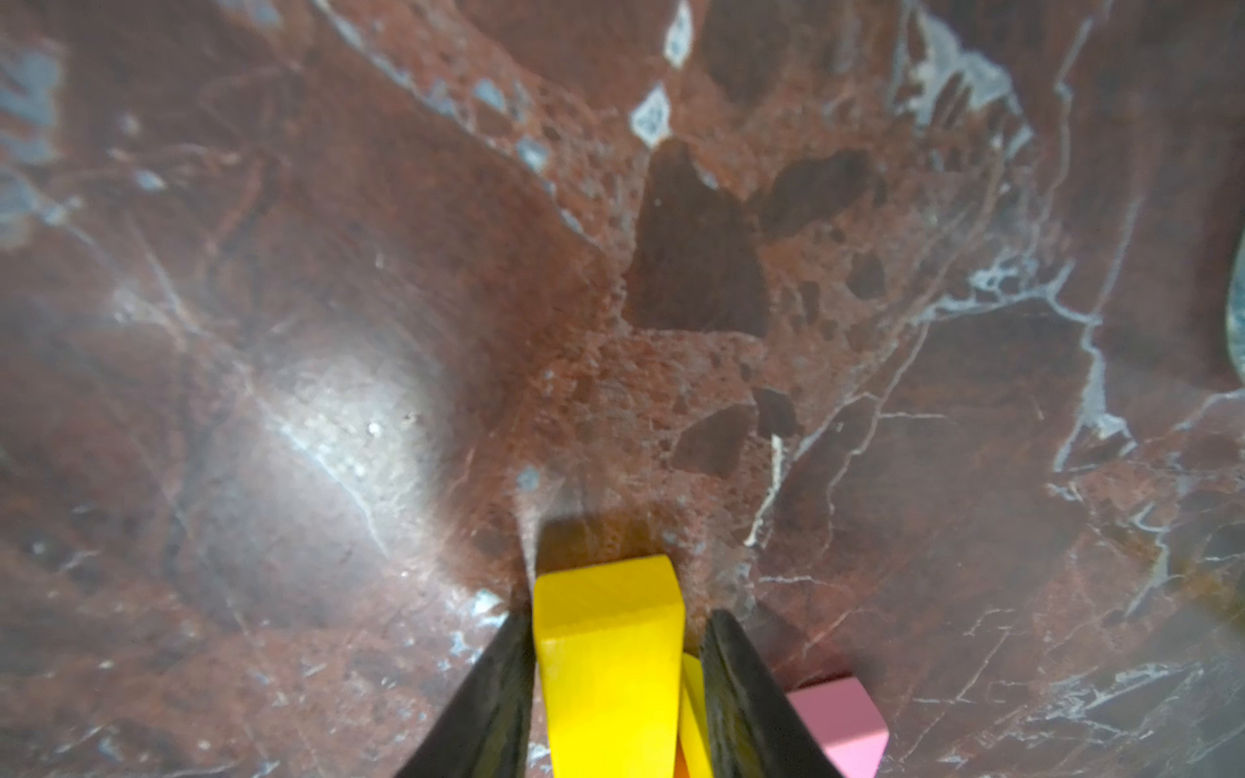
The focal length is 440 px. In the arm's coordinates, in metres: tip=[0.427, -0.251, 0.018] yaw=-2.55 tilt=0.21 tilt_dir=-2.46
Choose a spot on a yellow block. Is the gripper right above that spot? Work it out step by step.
Yellow block: at (607, 611)
Going straight down, the gripper lands at: (621, 634)
Error right in the picture: about -0.004 m
Error up in the picture: about 0.015 m
Picture right, in the arm's axes = (cos(yaw), sin(yaw)) = (cos(-2.55), sin(-2.55)) = (-0.830, -0.558)
Picture up, in the arm's axes = (-sin(yaw), cos(yaw)) = (0.558, -0.830)
Move = error right * picture right + error up * picture up = -0.004 * (-0.830, -0.558) + 0.015 * (0.558, -0.830) = (0.012, -0.010) m
Target = tip + move = (0.427, -0.251) + (0.012, -0.010) = (0.439, -0.261) m
Distance to move = sqrt(0.012^2 + (-0.010)^2) = 0.016 m
Lined up (within 0.02 m)? 0.016 < 0.02, so yes
